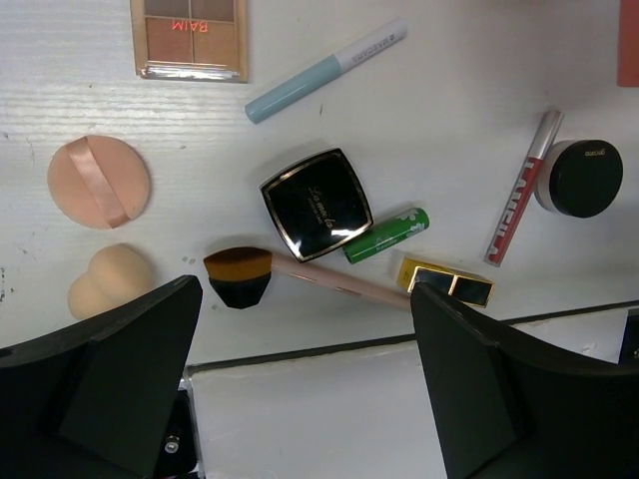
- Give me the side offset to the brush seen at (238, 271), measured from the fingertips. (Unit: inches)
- left: 2.0 in
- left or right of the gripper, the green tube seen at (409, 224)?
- right
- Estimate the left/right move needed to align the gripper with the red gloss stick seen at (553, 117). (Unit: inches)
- right: 7.5 in
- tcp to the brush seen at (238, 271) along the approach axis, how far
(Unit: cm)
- 7.1 cm
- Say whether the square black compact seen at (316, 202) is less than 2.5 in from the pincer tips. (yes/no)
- no
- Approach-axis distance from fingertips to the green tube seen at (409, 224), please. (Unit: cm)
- 11.5 cm
